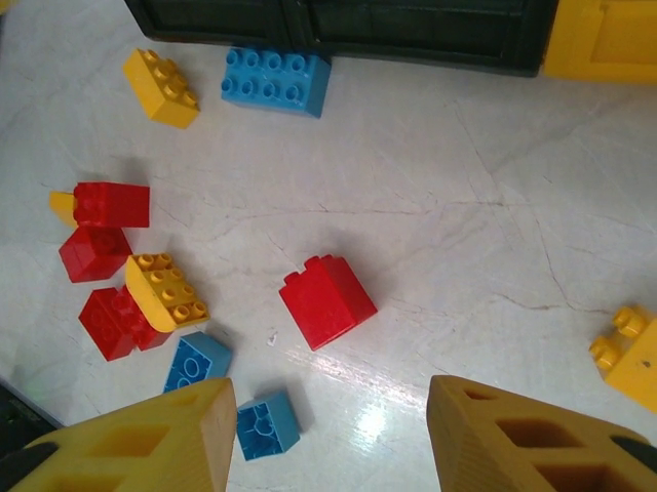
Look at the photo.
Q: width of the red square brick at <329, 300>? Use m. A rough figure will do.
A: 0.04 m
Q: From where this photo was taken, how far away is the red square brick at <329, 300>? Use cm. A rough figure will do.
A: 21 cm
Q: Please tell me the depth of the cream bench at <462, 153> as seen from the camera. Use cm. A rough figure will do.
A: 21 cm
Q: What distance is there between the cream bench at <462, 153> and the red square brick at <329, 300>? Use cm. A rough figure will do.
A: 10 cm
